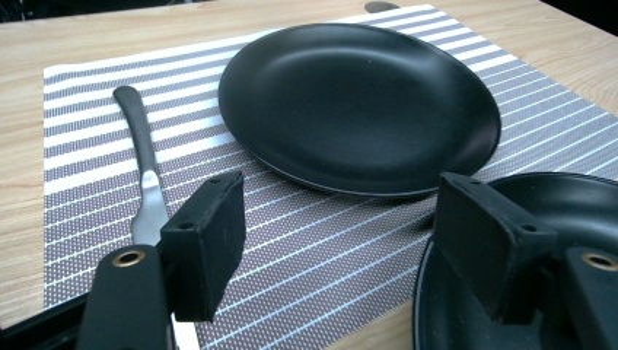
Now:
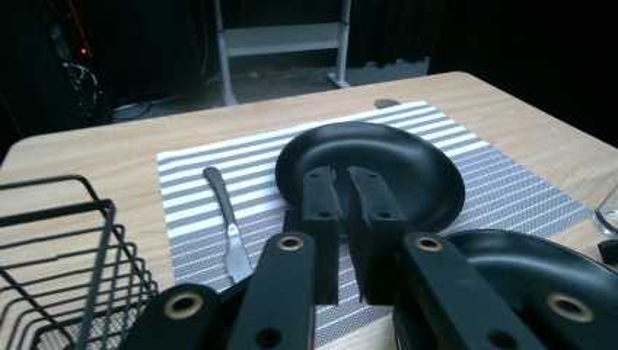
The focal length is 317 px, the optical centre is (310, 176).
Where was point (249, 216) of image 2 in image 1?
[180, 158]
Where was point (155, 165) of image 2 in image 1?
[40, 84]
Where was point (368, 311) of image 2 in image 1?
[361, 304]
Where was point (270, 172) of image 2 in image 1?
[216, 95]
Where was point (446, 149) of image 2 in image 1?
[463, 64]
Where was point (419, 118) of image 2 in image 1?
[425, 26]
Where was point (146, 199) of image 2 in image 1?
[17, 134]
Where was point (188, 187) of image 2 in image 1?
[88, 116]
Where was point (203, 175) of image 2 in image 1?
[113, 99]
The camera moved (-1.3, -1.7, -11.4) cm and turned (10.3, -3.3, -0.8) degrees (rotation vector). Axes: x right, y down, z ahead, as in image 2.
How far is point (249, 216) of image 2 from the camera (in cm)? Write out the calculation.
Same point in image 1: (180, 158)
Lens distortion: small
With the camera's turn undone = (180, 158) rotated by (-10.3, 3.3, 0.8) degrees = (200, 213)
Disparity in x = 200 - 249 = -49 px
Pixels from centre = 200 - 310 = -110 px
Depth = (focal length × move right - pixels from centre × move ahead) / disparity = (317 × (-1.3) - (-110) × (-11.4)) / (-49) = (-412.1 - 1254) / (-49) = -1666.1 / (-49) = 34.0 cm
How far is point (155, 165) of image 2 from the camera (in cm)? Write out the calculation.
Same point in image 1: (40, 84)
Lens distortion: small
With the camera's turn undone = (40, 84) rotated by (-10.3, 3.3, 0.8) degrees = (79, 143)
Disparity in x = 79 - 155 = -76 px
Pixels from centre = 79 - 310 = -231 px
Depth = (focal length × move right - pixels from centre × move ahead) / disparity = (317 × (-1.3) - (-231) × (-11.4)) / (-76) = (-412.1 - 2633.4) / (-76) = -3045.5 / (-76) = 40.1 cm
